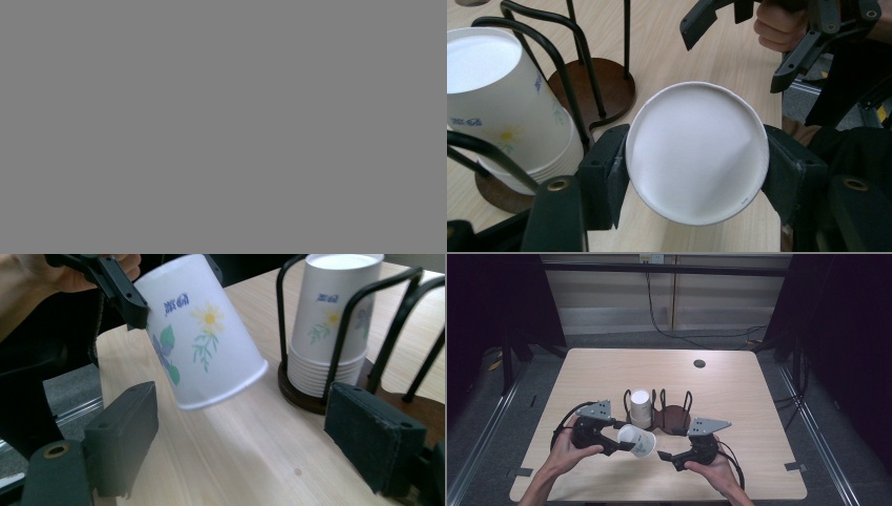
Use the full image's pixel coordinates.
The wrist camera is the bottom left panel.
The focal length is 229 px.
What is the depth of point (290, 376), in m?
0.247
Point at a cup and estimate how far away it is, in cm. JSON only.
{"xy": [205, 333], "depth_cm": 13.2}
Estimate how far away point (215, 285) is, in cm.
14.0
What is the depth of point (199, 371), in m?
0.135
